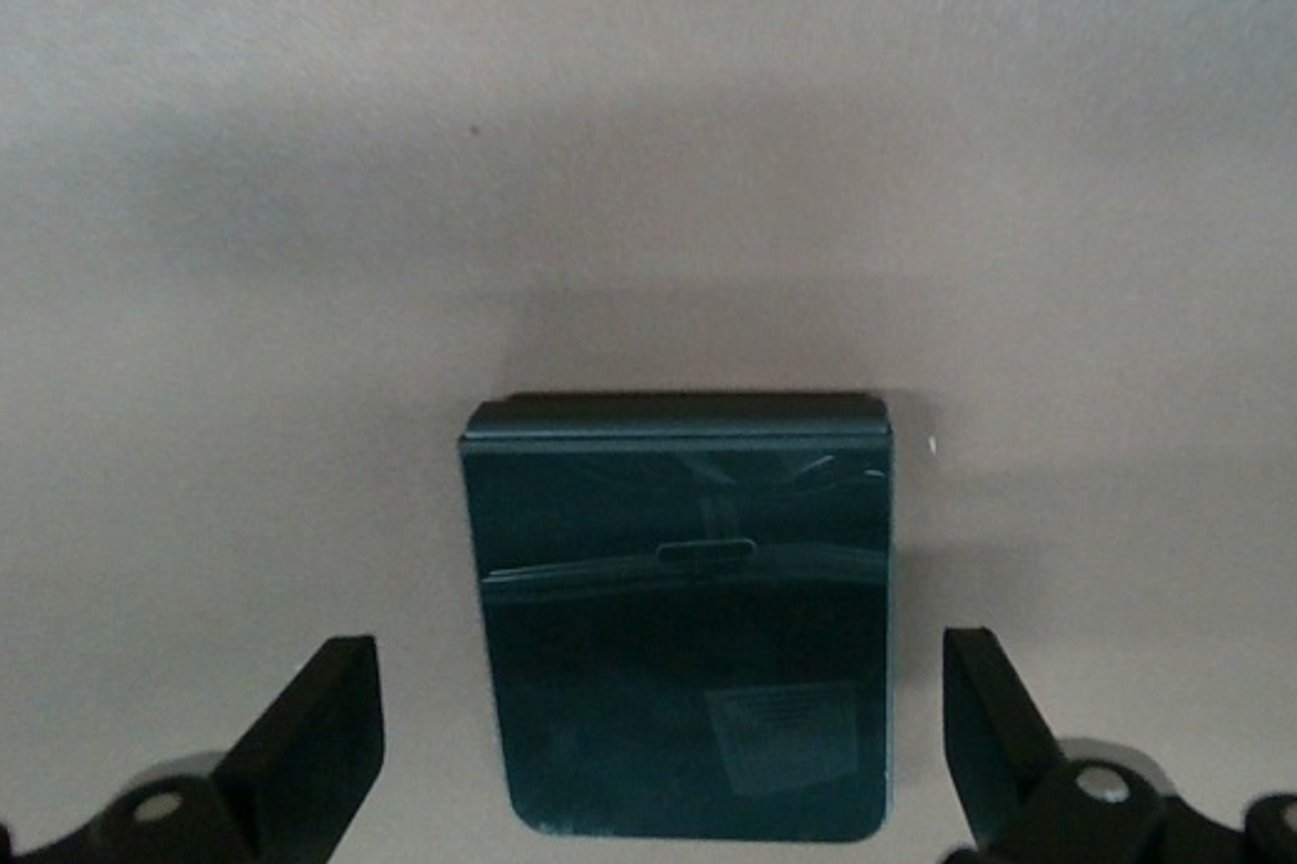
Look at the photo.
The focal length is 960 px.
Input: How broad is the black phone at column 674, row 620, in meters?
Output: 0.068 m
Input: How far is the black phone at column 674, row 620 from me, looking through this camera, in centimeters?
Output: 16.0 cm
